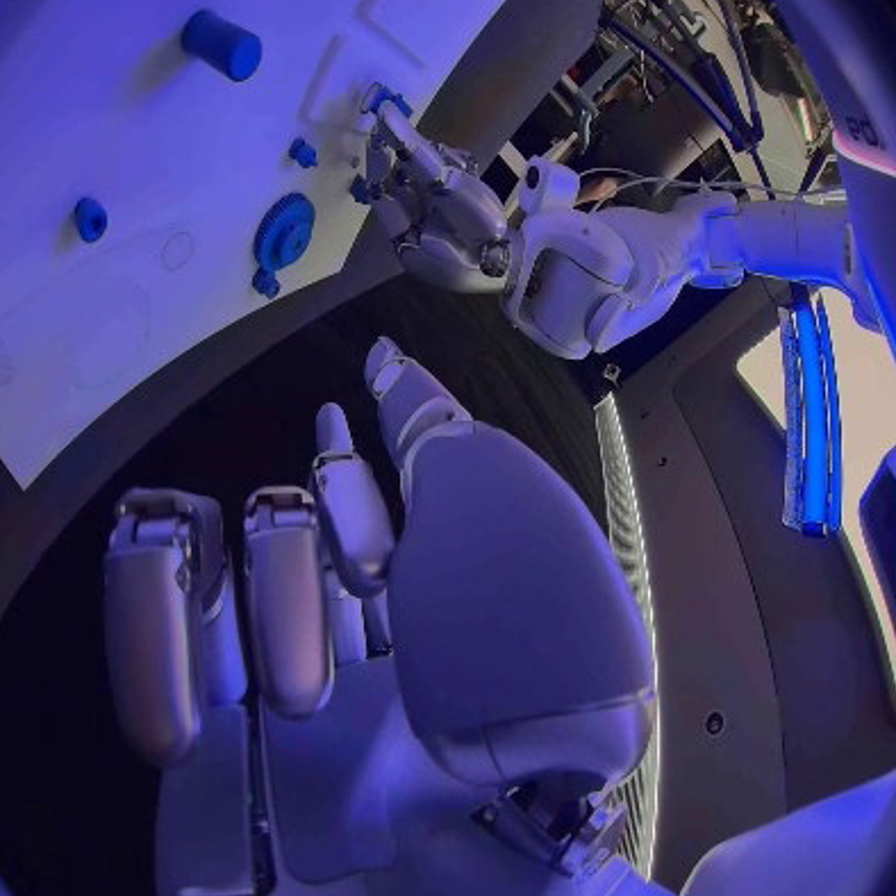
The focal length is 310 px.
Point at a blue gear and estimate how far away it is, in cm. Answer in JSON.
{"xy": [285, 235], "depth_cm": 20.4}
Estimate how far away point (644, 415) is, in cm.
213.7
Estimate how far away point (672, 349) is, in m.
2.23
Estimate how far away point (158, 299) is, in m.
0.15
